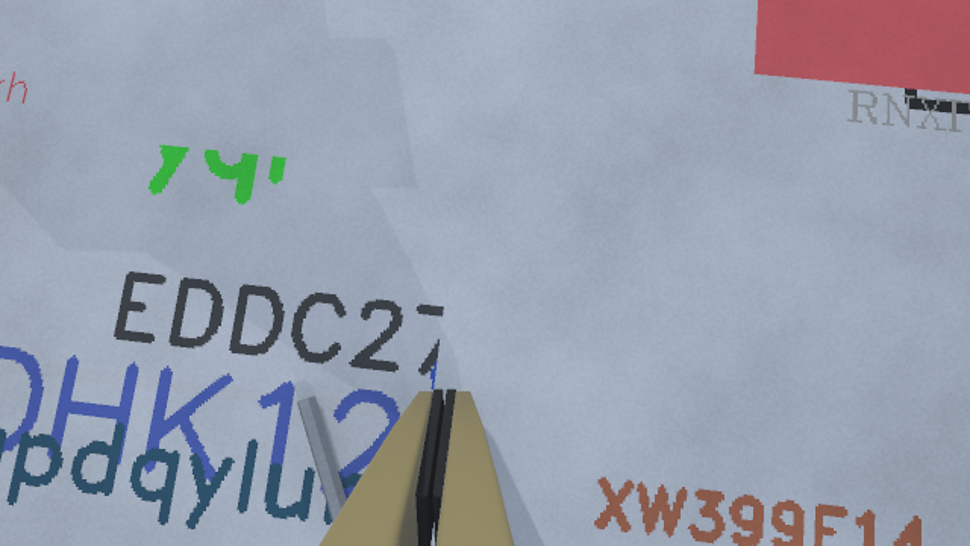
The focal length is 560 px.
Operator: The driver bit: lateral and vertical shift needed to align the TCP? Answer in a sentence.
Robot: Shift 28 mm to the left and 9 mm down.
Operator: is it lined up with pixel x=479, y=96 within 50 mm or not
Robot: No
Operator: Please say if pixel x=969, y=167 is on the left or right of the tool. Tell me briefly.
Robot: Right, I think.
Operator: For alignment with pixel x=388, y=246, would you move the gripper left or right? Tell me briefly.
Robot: Left for pixel x=388, y=246.
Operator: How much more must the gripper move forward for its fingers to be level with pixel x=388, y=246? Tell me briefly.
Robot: Approximately 20 mm.
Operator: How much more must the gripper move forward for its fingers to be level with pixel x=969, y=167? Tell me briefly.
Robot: About 25 mm.
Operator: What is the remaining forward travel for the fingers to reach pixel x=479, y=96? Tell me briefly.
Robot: Approx. 37 mm.
